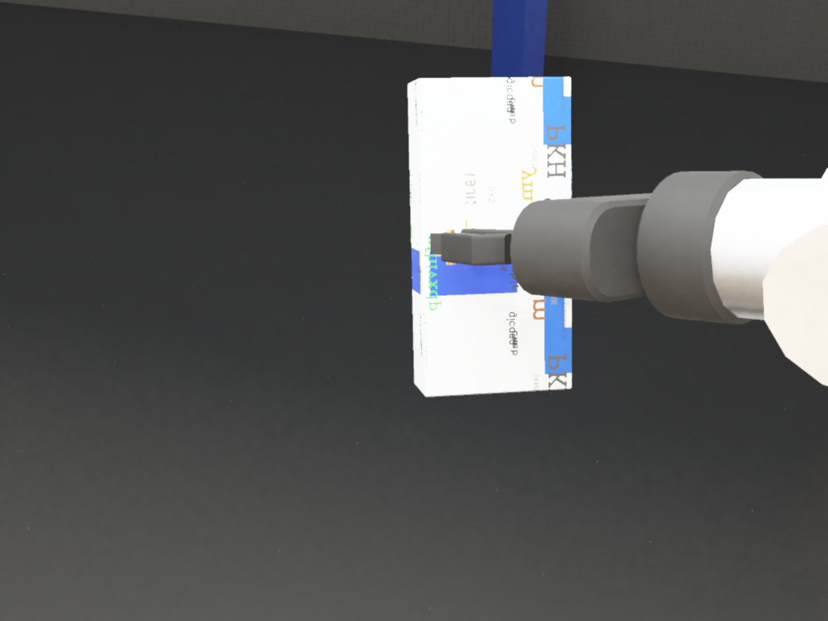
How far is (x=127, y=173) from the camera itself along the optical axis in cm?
266.9

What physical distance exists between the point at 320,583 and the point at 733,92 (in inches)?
73.63

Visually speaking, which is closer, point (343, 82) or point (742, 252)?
point (742, 252)

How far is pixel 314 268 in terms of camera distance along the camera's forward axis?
2349mm

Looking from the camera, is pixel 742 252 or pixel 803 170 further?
pixel 803 170

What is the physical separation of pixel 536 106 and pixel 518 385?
162 mm

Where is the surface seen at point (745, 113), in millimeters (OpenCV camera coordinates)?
(852, -505, 2843)

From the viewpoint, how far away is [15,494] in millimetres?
1857

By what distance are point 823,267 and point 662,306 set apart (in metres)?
0.106

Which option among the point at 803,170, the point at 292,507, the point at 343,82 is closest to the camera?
the point at 292,507

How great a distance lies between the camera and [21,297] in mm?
2288

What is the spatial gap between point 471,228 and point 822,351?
0.196m

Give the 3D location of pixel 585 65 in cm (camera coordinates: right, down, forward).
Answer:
(47.7, -67.9, 307.6)

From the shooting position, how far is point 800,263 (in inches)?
17.80

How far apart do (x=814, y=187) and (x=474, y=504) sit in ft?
4.538

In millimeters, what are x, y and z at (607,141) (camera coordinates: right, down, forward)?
(479, -417, 2743)

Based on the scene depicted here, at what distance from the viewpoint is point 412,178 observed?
0.653 m

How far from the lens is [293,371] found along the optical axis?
6.851 ft

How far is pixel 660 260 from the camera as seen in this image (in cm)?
52.6

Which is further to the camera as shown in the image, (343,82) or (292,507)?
(343,82)

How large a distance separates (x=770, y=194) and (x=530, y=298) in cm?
18.0

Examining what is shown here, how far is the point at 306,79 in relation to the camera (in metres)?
3.043

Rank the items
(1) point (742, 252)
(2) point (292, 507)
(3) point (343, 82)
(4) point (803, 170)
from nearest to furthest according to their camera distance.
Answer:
(1) point (742, 252), (2) point (292, 507), (4) point (803, 170), (3) point (343, 82)
